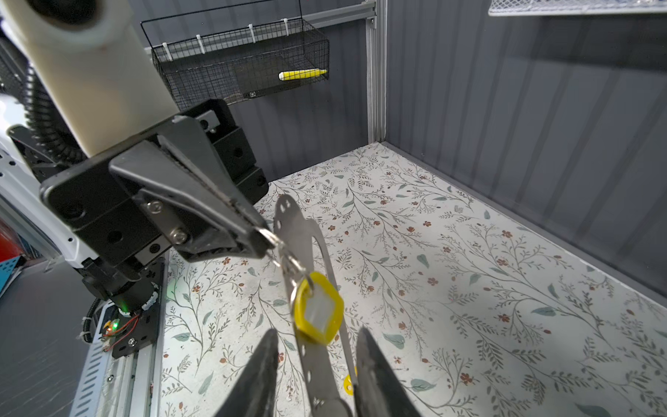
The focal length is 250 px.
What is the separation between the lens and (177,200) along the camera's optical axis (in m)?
0.102

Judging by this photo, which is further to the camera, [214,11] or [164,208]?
[214,11]

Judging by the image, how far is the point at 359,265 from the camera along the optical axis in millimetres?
506

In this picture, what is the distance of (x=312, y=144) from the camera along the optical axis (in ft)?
2.778

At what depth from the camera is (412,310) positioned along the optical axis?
426 mm

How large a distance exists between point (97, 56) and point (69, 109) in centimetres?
2.6

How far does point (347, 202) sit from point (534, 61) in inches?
17.41

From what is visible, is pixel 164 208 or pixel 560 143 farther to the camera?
pixel 560 143

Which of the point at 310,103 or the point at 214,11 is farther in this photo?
the point at 310,103

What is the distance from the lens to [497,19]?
47.9cm

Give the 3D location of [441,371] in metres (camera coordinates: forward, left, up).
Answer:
(0.360, -0.147, -0.209)

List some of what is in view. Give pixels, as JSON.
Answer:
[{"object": "keyring", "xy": [320, 313]}]

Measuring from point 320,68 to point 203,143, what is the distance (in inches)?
22.93

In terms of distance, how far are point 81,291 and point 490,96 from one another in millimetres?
979

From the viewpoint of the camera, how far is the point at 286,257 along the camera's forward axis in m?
0.097

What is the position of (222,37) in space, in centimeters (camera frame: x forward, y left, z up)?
(57.0, 26.8, 38.7)

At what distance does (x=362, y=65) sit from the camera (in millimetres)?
789

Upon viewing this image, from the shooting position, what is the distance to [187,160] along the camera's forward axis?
4.25 inches
